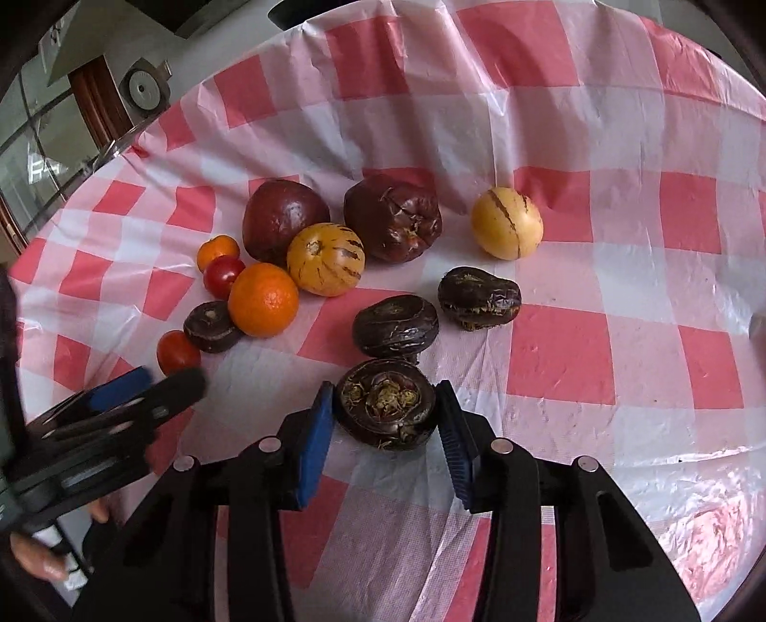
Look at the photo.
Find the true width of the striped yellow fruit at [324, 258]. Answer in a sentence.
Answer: The width across the striped yellow fruit at [324, 258] works out to 5 cm.
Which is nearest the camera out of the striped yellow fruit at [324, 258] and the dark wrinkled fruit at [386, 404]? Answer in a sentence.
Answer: In the depth comparison of the striped yellow fruit at [324, 258] and the dark wrinkled fruit at [386, 404], the closer one is the dark wrinkled fruit.
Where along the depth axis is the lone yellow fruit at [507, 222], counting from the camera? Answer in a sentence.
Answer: The distance from the camera to the lone yellow fruit at [507, 222] is 15 cm.
